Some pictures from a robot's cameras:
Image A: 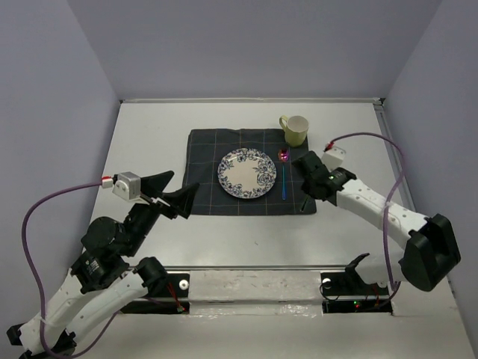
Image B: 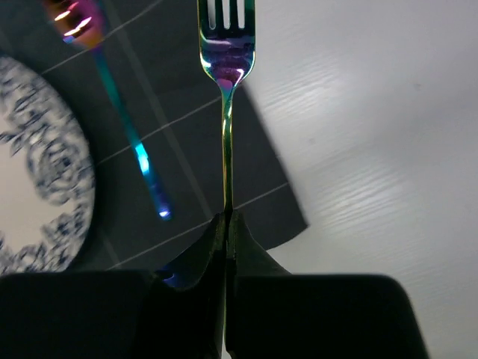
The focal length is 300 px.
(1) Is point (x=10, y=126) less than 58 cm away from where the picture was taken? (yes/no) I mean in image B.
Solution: yes
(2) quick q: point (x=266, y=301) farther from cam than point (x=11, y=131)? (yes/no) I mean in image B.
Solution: no
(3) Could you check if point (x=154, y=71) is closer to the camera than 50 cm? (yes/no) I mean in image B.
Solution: yes
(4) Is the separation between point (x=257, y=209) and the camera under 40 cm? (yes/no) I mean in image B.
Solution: yes
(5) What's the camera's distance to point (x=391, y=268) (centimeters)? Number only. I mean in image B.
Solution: 24.7
